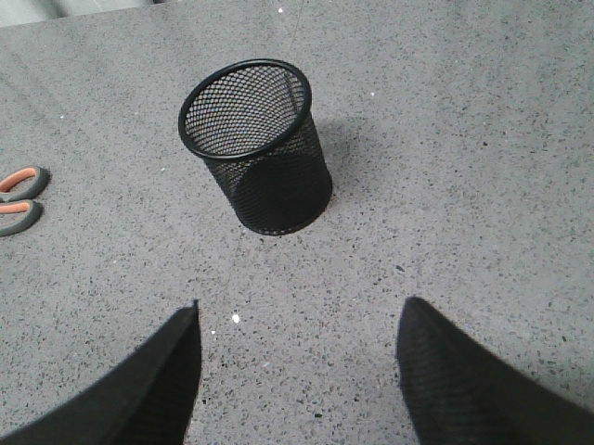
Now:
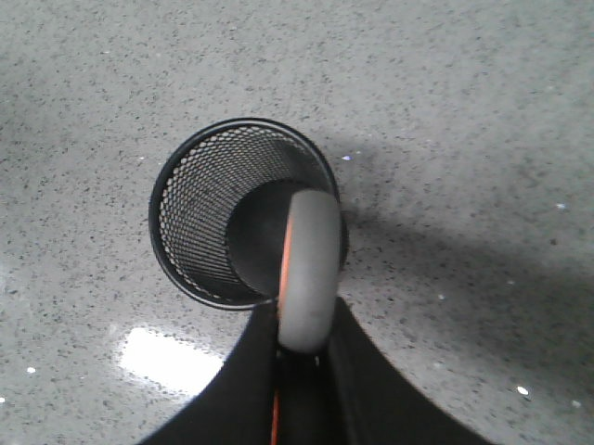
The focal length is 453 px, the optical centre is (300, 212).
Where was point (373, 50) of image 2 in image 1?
[329, 70]
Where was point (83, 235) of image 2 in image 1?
[117, 228]
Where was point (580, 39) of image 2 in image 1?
[468, 33]
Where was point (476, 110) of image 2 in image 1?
[409, 84]
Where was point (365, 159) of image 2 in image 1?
[335, 129]
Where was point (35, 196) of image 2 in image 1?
[77, 211]
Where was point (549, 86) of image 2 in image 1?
[455, 61]
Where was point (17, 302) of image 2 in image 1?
[58, 289]
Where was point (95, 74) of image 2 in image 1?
[126, 127]
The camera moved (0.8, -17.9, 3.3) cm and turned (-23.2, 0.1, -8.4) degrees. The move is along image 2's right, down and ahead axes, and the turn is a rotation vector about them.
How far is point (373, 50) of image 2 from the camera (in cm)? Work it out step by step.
Match in image 1: (329, 70)
Lens distortion: small
With the camera's turn undone = (329, 70) rotated by (23.2, -0.1, 8.4) degrees = (377, -167)
Parallax in y = -167 − 50 = -217 px
Pixels from centre = -167 − 212 = -379 px
Depth = (focal length × move down − pixels from centre × move ahead) ÷ parallax = (453 × (-17.9) − (-379) × 3.3) ÷ (-217) = (-8108.7 − (-1250.7)) ÷ (-217) = -6858 ÷ (-217) = 31.6 cm
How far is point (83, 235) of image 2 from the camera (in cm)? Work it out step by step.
Match in image 1: (117, 228)
Lens distortion: small
With the camera's turn undone = (117, 228) rotated by (23.2, -0.1, 8.4) degrees = (114, 6)
Parallax in y = 6 − 235 = -229 px
Pixels from centre = 6 − 212 = -206 px
Depth = (focal length × move down − pixels from centre × move ahead) ÷ parallax = (453 × (-17.9) − (-206) × 3.3) ÷ (-229) = (-8108.7 − (-679.8)) ÷ (-229) = -7428.9 ÷ (-229) = 32.4 cm
